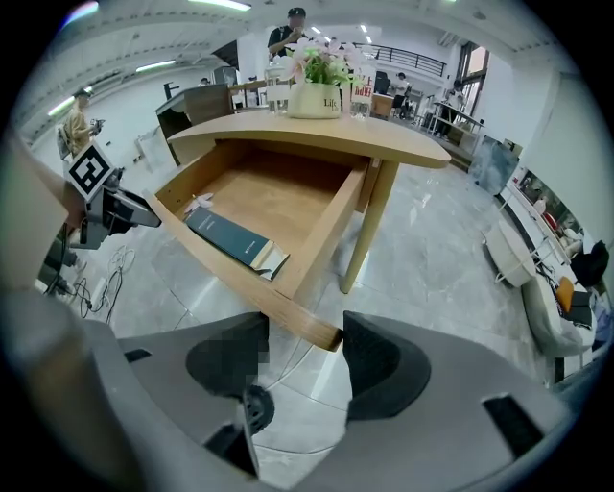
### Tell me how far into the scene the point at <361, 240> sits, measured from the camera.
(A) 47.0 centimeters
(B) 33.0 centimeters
(B)

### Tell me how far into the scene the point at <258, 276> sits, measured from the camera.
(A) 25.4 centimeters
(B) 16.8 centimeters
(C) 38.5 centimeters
(B)

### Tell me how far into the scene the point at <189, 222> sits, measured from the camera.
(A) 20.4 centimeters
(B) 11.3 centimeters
(A)

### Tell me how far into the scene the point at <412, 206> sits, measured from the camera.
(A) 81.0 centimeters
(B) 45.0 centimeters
(A)

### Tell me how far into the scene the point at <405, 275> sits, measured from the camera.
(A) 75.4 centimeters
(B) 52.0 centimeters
(B)

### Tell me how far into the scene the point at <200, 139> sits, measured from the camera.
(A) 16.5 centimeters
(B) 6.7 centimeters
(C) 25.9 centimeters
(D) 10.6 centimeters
(C)

